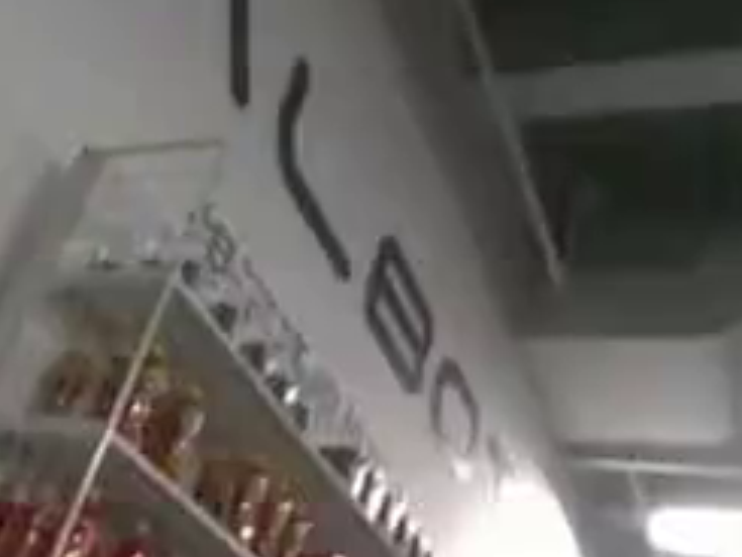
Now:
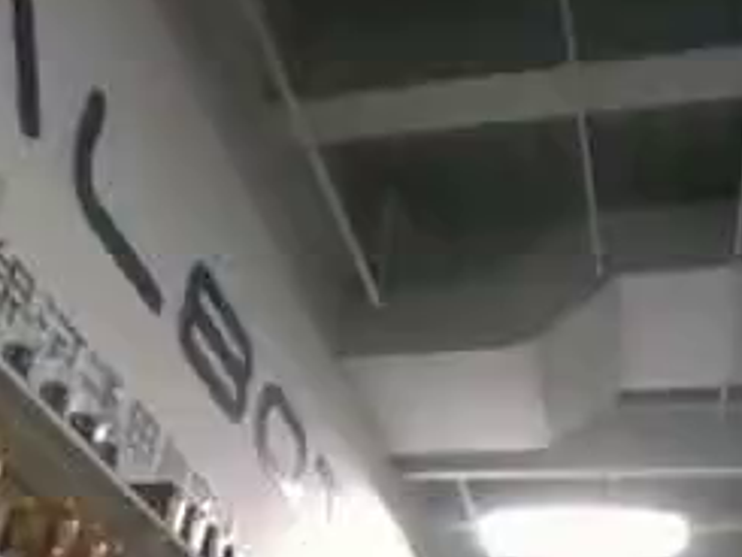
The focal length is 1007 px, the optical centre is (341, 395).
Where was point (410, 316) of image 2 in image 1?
[593, 300]
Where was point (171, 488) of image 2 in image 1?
[351, 455]
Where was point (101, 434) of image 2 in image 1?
[291, 396]
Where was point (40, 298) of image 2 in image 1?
[239, 261]
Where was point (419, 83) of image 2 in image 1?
[625, 60]
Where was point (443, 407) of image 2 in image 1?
[622, 394]
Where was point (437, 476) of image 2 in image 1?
[608, 466]
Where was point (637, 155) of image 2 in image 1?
out of view
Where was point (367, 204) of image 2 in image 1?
[559, 183]
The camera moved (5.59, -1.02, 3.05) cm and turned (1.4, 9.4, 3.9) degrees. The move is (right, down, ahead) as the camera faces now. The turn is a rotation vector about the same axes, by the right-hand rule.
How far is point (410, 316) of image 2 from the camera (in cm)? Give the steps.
In image 1: (593, 300)
Lens distortion: small
Corrected for the turn = (593, 300) rotated by (-1.4, -9.4, -3.9) degrees = (417, 316)
Parallax in x = 417 − 410 = 7 px, too small to triangulate
Estimated depth ≈ 573.6 cm
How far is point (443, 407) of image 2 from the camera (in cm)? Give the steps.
In image 1: (622, 394)
Lens distortion: small
Corrected for the turn = (622, 394) rotated by (-1.4, -9.4, -3.9) degrees = (451, 405)
Parallax in x = 451 − 443 = 8 px, too small to triangulate
Estimated depth ≈ 617.5 cm
